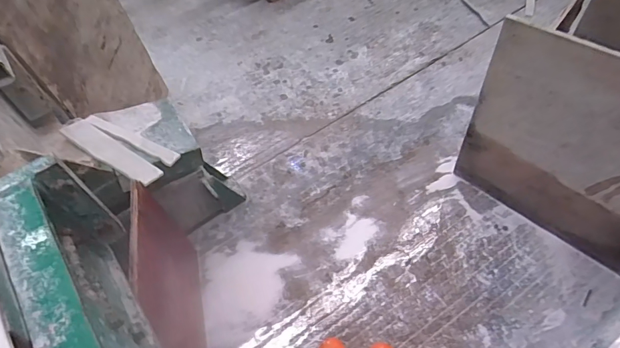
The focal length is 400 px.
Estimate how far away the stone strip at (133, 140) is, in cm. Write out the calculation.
Edges: (87, 117), (176, 161)
Real size ≈ 26.9 cm
Size in the image = √((176 − 87)² + (161 − 117)²) = 99 px
Distance = focal length × real size / size in the image = 400 × 26.9 / 99 = 108.7 cm
